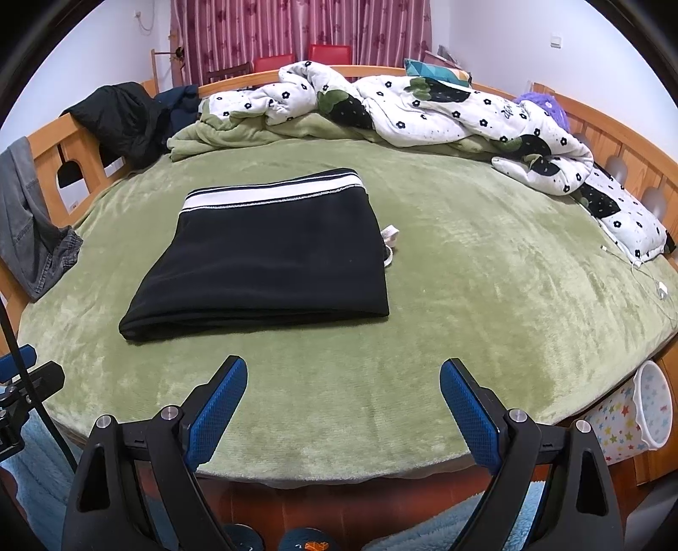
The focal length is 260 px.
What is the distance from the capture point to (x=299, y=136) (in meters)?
0.731

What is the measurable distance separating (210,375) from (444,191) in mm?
529

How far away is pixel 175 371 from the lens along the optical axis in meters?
0.229

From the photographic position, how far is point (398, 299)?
0.298 meters

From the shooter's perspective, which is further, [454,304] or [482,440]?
[454,304]

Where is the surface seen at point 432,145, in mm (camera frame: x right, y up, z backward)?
(264, 427, -666)

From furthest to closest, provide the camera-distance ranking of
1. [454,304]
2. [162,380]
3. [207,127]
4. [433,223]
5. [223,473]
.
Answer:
[207,127]
[433,223]
[454,304]
[162,380]
[223,473]

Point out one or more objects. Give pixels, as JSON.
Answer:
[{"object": "starred bin", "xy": [636, 416]}, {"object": "white cable", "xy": [634, 269]}]

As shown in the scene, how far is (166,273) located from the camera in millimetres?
285

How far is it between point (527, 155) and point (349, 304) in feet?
2.445

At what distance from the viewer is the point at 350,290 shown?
10.63 inches

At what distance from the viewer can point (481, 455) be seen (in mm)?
63

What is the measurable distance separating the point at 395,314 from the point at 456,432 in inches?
5.59

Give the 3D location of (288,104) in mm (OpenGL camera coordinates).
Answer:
(-170, 564, -646)

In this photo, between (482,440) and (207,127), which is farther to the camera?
(207,127)

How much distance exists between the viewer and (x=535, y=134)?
50.5 cm

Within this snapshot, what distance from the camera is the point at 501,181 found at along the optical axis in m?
0.572

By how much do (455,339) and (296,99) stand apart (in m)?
0.786
